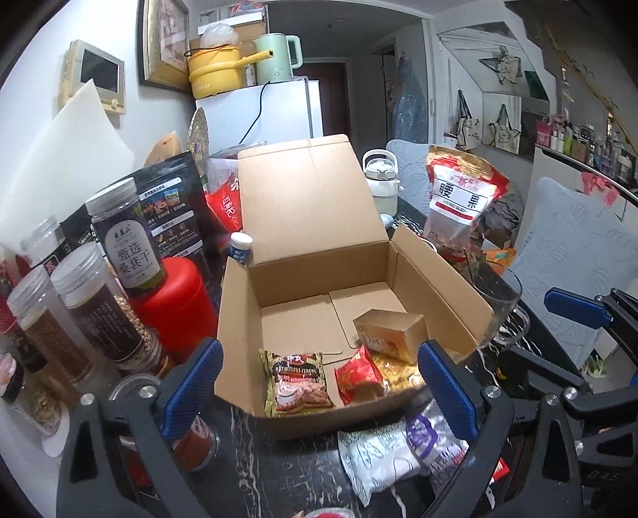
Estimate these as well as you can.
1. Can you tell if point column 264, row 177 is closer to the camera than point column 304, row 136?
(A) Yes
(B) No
(A)
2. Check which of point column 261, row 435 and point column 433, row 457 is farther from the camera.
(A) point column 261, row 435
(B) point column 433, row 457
(A)
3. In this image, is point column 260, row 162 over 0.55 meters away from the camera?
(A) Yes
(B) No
(B)
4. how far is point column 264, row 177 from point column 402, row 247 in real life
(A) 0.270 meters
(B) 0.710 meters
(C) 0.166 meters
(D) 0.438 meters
(A)
